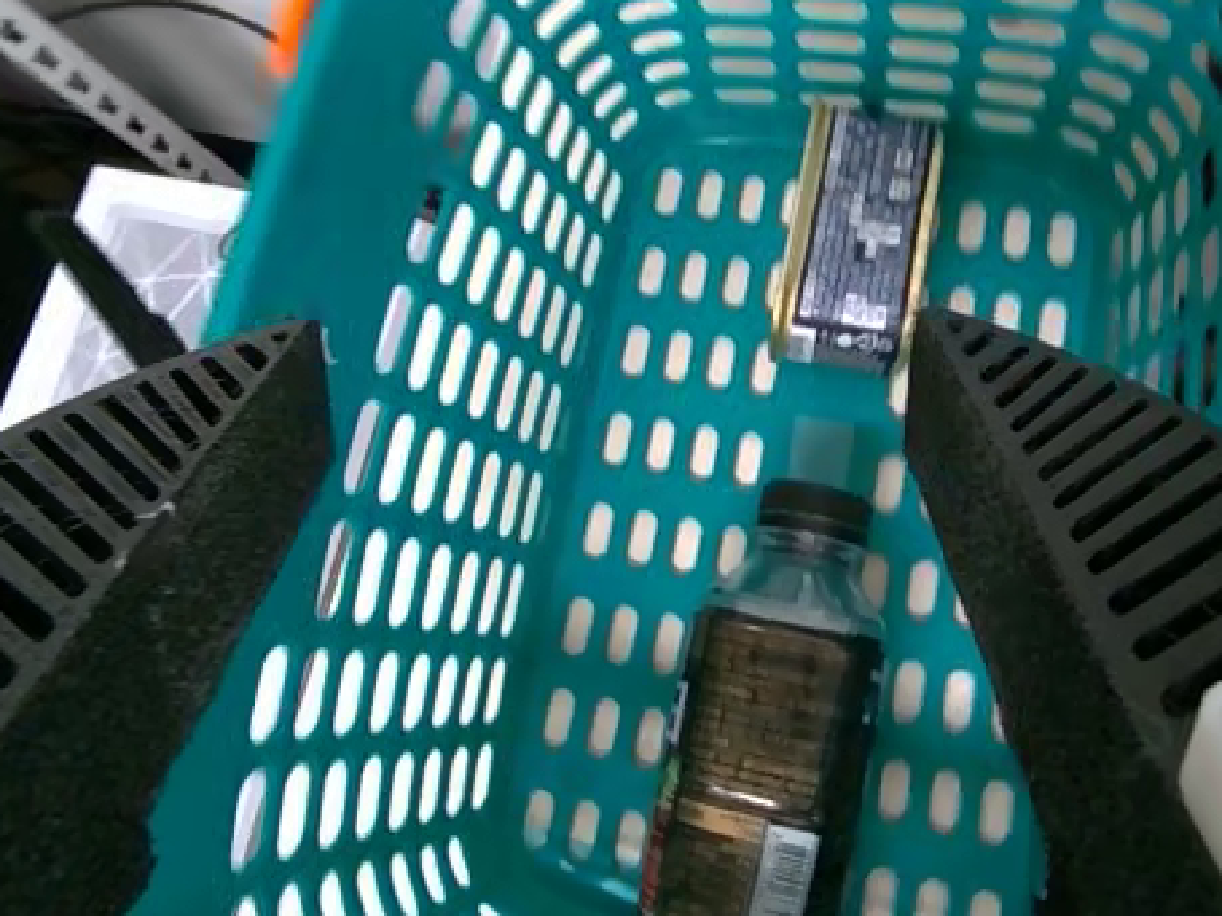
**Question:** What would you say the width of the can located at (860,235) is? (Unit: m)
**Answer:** 0.050 m.

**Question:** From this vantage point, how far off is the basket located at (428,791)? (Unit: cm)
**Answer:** 35.2 cm.

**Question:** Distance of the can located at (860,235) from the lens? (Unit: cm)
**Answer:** 38.5 cm.

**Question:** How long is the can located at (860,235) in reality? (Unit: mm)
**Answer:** 95 mm.

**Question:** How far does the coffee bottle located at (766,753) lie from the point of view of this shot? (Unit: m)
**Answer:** 0.327 m.

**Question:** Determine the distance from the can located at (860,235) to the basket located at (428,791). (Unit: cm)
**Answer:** 24.6 cm.

